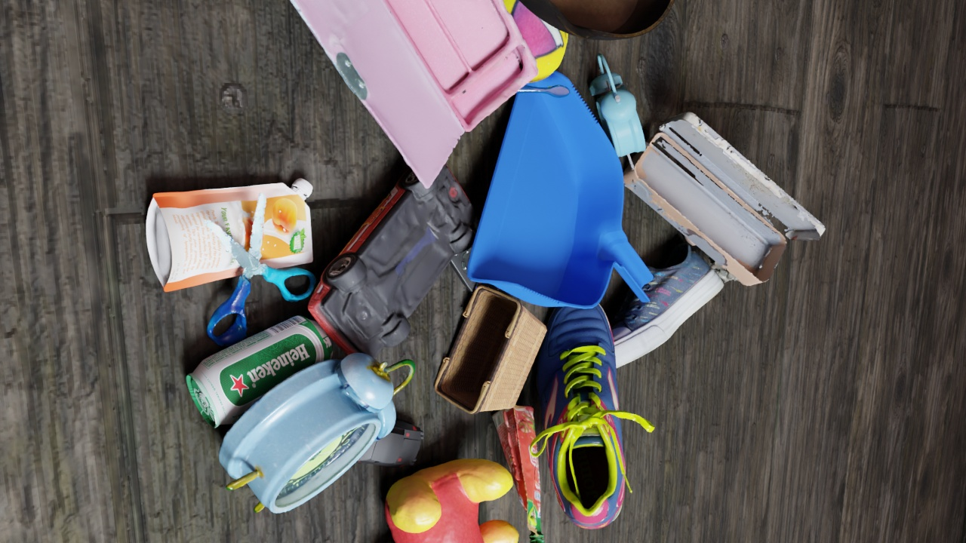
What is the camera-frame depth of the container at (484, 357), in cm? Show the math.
Opposite edges: (516, 299), (467, 413)
Actual size across the view: about 11.9 cm
Size in pixels = sqrt((516 - 467)^2 + (413 - 299)^2) = 124 px
Focal length: about 690 px
Distance = focal length * actual size / size in pixels = 690 * 11.9 / 124 = 66.2 cm
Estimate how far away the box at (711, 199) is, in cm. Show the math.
Opposite edges: (649, 142), (781, 255)
Actual size across the view: about 20.3 cm
Size in pixels = sqrt((781 - 649)^2 + (255 - 142)^2) = 174 px
Distance = focal length * actual size / size in pixels = 690 * 20.3 / 174 = 80.5 cm
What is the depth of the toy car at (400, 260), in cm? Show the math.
Opposite edges: (463, 188), (334, 341)
Actual size across the view: about 16.9 cm
Size in pixels = sqrt((463 - 334)^2 + (341 - 188)^2) = 200 px
Distance = focal length * actual size / size in pixels = 690 * 16.9 / 200 = 58.3 cm
